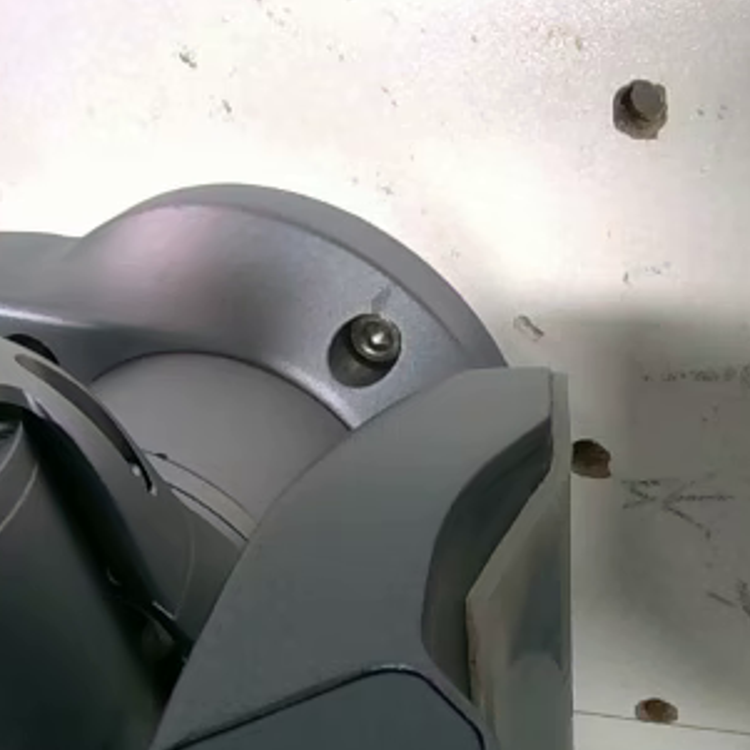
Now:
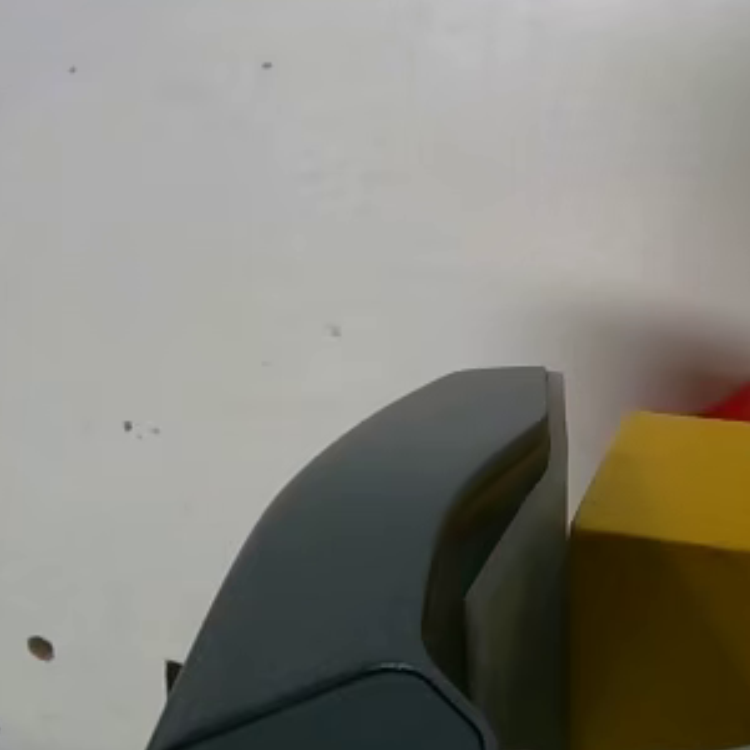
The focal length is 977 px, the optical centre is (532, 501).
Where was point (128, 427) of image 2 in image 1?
out of view
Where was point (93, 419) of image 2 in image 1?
out of view
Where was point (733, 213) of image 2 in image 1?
out of view
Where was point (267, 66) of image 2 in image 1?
out of view
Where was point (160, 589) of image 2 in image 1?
out of view
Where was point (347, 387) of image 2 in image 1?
out of view
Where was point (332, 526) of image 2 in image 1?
on the gripper
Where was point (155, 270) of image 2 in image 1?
out of view
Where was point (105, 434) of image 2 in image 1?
out of view
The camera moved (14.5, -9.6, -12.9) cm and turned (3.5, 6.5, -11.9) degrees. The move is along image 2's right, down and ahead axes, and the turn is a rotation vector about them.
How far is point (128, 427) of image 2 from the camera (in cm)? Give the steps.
In image 1: out of view, so can't triangulate
Depth by eye ≈ 23.3 cm
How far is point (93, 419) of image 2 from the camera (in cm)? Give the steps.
In image 1: out of view, so can't triangulate
Depth by eye ≈ 23.4 cm
